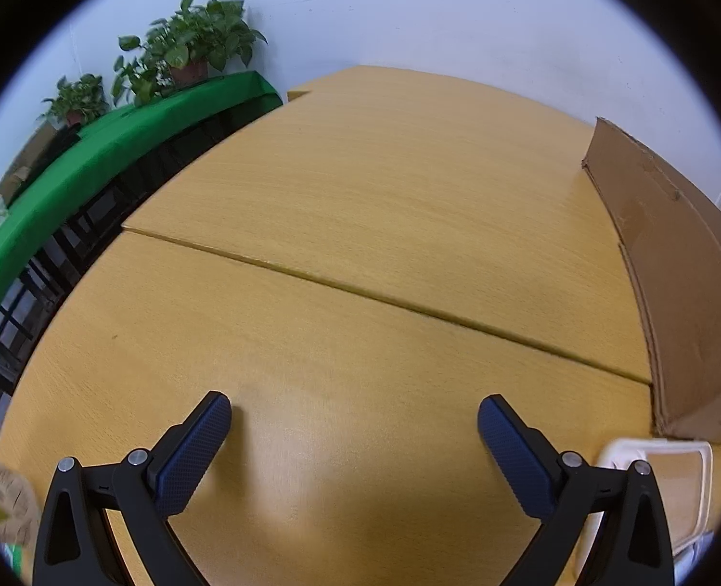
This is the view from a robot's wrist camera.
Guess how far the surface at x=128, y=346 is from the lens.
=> Its depth is about 4.9 inches.
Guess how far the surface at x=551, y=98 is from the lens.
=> Its depth is about 20.1 inches.
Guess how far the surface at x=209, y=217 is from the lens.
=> Its depth is about 7.4 inches.
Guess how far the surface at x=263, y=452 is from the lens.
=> Its depth is about 3.9 inches.
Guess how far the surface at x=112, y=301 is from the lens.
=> Its depth is about 5.6 inches.
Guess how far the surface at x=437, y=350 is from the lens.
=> Its depth is about 5.0 inches.
